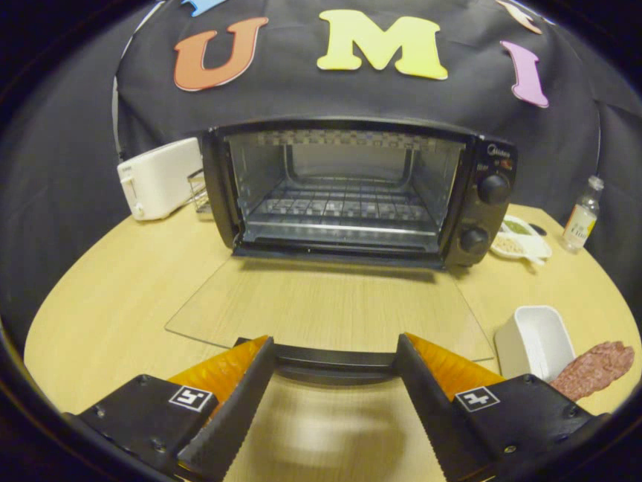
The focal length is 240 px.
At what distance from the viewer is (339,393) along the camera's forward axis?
0.147 meters

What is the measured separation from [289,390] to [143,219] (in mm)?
492

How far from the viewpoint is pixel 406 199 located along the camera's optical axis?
0.365 meters

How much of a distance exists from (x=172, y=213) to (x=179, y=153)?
0.492 ft

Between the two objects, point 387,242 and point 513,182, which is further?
point 387,242

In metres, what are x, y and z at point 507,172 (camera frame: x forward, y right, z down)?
(0.176, 0.184, -0.082)

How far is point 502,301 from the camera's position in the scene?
220mm

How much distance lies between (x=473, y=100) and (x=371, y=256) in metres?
0.580

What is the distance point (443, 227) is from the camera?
9.72 inches

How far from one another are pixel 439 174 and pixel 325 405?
300mm

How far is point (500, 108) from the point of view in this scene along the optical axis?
0.410 metres

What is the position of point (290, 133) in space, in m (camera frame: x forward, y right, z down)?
(0.207, -0.031, -0.118)

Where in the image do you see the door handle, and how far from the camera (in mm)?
[333,361], 144 mm

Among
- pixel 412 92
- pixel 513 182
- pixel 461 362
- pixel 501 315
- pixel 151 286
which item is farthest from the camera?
pixel 412 92

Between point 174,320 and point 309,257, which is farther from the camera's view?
point 309,257

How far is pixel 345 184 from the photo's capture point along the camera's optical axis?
16.76 inches

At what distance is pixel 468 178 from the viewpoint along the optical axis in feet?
0.648

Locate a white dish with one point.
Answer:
[533, 340]

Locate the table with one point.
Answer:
(110, 303)

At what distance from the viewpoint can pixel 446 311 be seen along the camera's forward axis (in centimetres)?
22.0
